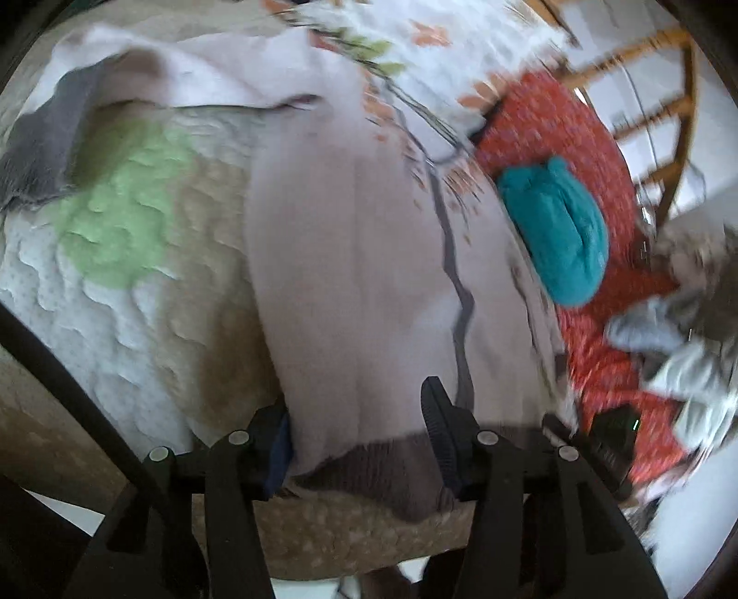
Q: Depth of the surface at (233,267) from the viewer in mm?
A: 133
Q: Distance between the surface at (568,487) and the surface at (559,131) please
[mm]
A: 711
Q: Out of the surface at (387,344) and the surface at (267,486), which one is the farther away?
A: surface at (387,344)
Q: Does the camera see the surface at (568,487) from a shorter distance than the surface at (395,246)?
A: Yes
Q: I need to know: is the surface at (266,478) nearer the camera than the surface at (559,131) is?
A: Yes
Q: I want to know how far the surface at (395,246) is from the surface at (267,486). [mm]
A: 178
